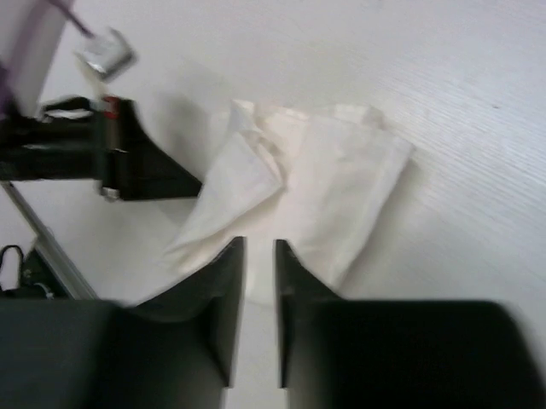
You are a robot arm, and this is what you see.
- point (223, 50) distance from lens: 16.3 inches
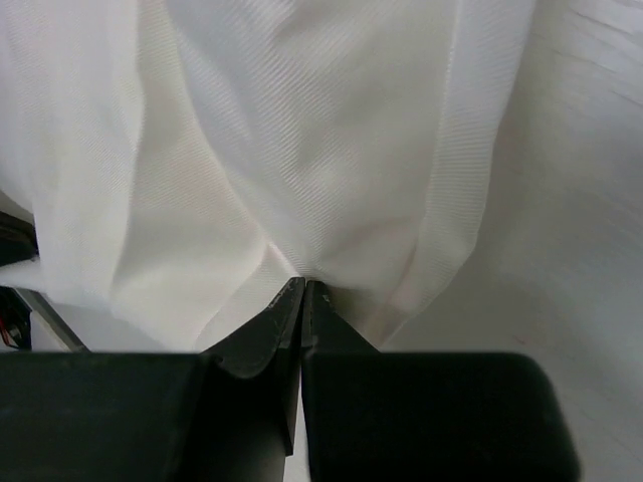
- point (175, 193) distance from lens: 7.7 inches
